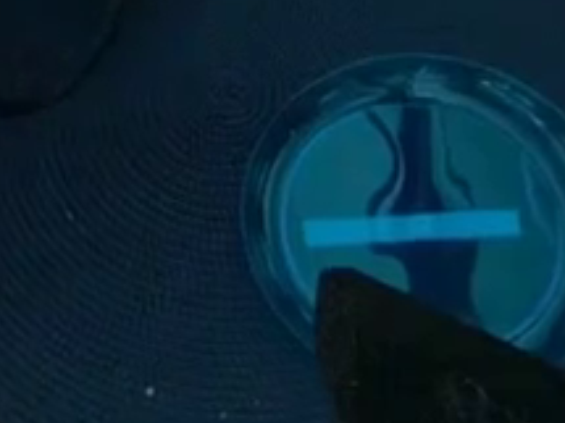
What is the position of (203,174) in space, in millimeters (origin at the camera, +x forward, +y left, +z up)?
(410, 38, 18)

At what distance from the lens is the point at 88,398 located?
369 mm

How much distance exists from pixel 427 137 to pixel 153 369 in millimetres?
167

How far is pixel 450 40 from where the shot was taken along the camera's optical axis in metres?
0.443

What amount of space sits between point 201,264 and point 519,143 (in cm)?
15.6

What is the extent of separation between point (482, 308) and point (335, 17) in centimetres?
15.9

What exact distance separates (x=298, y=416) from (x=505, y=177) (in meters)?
0.144

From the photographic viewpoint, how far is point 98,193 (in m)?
0.403

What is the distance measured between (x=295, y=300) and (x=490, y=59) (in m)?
0.155

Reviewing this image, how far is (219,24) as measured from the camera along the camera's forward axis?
44.0 cm

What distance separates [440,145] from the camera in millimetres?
420

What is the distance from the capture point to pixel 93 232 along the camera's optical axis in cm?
39.6

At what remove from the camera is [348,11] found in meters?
0.446

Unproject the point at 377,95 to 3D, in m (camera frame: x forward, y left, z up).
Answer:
(0.429, -0.043, 0.056)

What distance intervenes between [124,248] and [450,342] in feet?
1.043

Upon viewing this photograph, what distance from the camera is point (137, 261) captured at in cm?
39.2

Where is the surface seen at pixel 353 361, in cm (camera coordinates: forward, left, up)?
(10.1, -0.7, -1.7)

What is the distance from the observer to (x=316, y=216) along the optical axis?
0.404m
